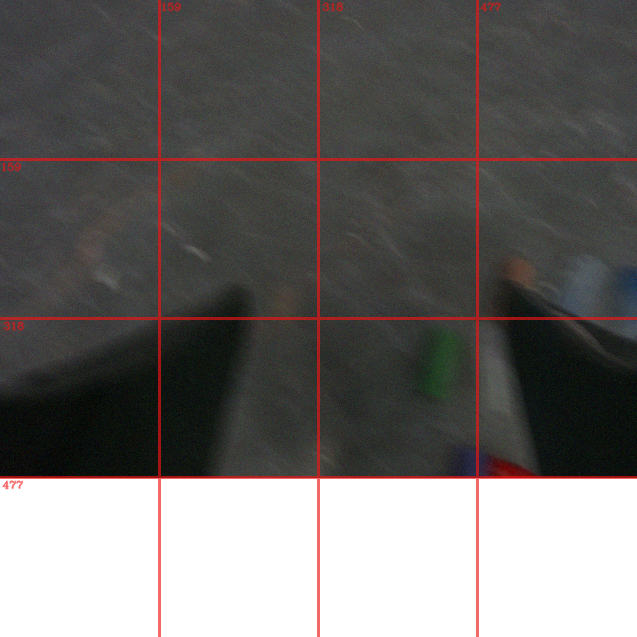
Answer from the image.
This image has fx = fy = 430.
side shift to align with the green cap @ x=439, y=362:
2.9 centimeters to the right
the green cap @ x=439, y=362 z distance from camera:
19.8 centimeters
